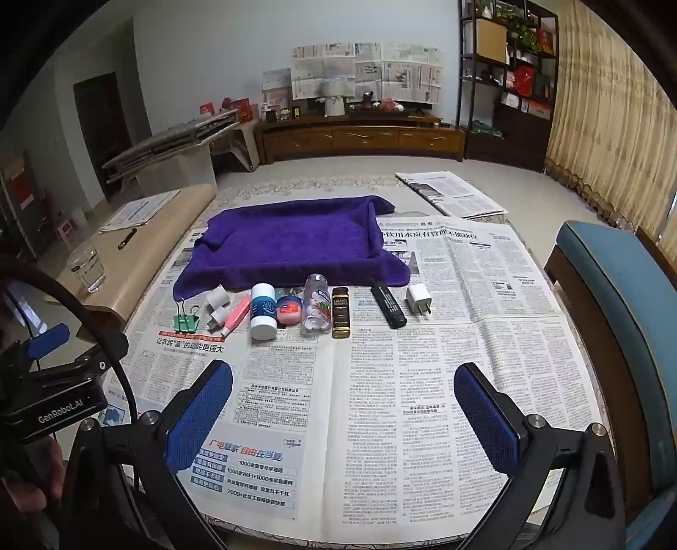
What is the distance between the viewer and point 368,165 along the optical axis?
6.167ft

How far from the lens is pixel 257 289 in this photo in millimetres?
350

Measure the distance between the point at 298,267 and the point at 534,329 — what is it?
1.210 feet

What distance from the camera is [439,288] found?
381 mm

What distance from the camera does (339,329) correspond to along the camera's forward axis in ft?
1.080

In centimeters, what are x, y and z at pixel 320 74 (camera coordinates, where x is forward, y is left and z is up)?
(164.3, 19.6, 180.7)

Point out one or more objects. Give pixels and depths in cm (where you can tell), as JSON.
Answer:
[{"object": "brown jar", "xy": [340, 312], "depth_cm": 34.8}, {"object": "clear pill bottle", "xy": [316, 311]}, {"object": "white bottle", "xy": [262, 311], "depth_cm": 32.4}, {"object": "white charger", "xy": [419, 299], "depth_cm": 33.6}, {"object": "red tin", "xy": [289, 309], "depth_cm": 34.4}, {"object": "purple cloth-lined tray", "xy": [291, 245], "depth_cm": 46.9}]

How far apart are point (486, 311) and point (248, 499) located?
38.5 cm

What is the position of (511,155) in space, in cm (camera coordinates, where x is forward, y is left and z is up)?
(194.8, -167.6, 133.1)

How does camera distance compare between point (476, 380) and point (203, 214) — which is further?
point (203, 214)

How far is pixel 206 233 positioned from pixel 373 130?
194.9 centimetres

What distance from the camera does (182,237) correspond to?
54.5cm

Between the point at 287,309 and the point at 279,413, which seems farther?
the point at 287,309

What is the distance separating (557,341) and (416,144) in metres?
2.142

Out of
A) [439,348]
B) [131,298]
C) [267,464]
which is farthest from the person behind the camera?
[131,298]

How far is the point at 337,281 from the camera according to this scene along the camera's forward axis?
39.1 centimetres

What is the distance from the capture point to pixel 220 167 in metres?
2.093

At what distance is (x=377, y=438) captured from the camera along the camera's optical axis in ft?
0.783
